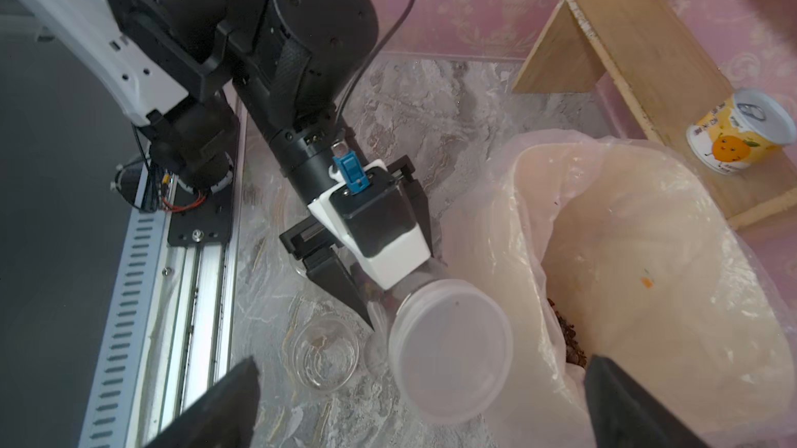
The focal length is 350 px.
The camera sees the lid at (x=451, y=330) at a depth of 14.5 cm.
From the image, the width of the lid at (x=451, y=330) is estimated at 5.3 cm.
